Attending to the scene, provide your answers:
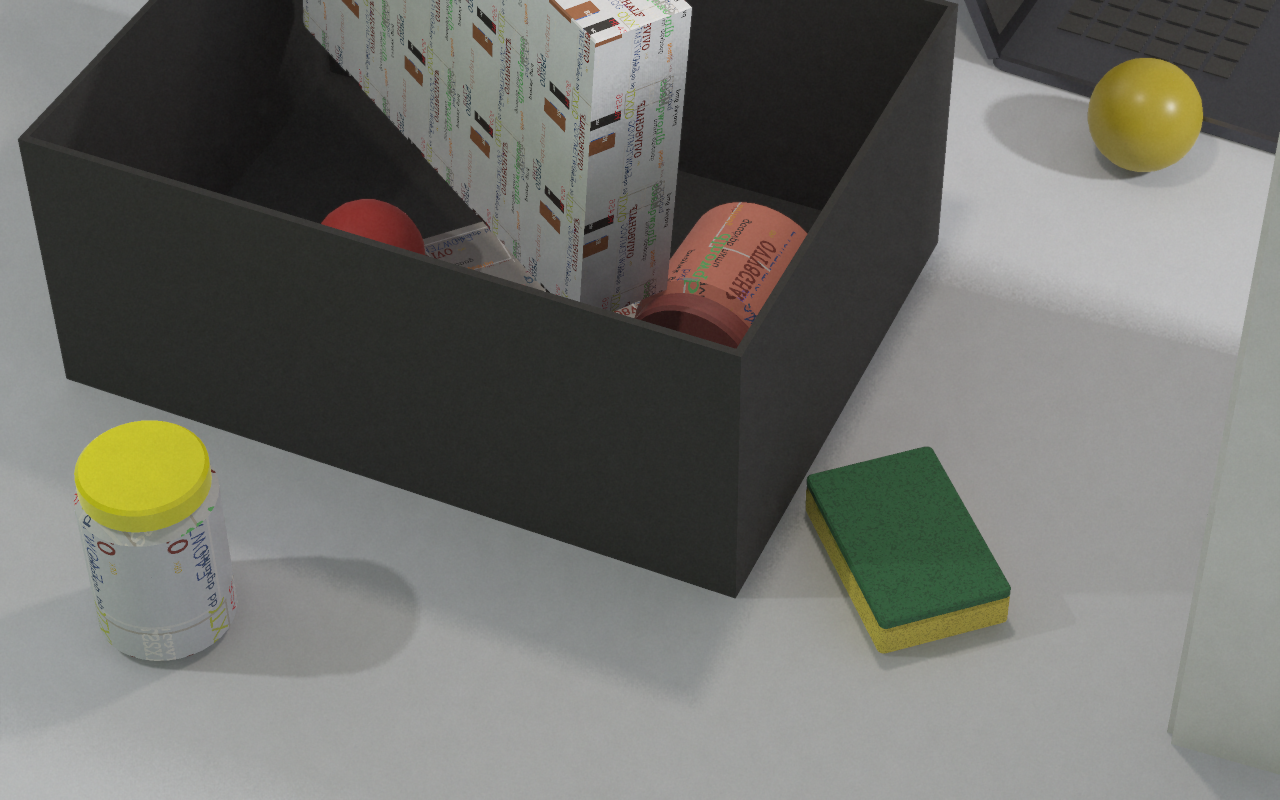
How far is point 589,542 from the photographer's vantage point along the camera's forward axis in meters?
1.50

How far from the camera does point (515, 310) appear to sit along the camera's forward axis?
4.611ft

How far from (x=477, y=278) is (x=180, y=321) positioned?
20.3cm

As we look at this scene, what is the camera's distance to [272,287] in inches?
57.94

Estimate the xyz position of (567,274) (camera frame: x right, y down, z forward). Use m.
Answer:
(-0.037, -0.064, 1.483)

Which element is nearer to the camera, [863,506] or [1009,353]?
[863,506]

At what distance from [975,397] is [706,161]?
0.766ft

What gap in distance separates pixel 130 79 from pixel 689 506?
1.283 feet

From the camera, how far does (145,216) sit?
1.48 meters

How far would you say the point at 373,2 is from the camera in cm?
156.2

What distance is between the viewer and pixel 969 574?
57.30 inches

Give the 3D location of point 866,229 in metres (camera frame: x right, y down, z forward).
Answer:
(0.118, -0.089, 1.511)

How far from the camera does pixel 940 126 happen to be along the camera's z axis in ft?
5.24

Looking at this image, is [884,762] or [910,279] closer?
[884,762]

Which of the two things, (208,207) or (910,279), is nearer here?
(208,207)

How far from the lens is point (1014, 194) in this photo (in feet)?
5.59

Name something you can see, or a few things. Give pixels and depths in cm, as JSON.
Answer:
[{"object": "sponge", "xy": [907, 549], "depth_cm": 146.8}, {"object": "ball", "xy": [1145, 114], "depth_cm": 167.0}]

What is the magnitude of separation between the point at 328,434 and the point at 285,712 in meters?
0.17
